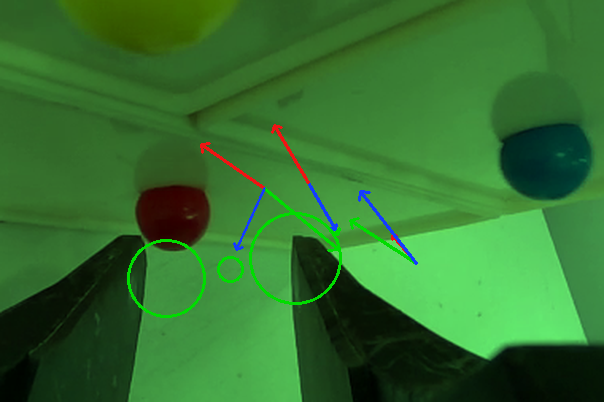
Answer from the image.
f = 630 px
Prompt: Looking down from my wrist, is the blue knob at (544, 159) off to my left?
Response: No

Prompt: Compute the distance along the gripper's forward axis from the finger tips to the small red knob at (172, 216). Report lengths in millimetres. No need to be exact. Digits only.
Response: 9

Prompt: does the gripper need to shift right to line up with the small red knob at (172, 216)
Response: No

